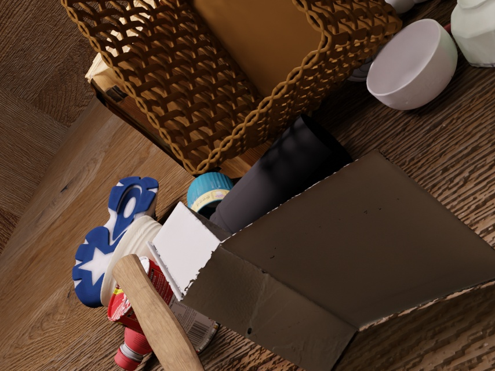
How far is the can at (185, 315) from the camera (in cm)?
67.9
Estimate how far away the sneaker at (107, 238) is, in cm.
96.2
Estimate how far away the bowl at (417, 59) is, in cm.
60.0
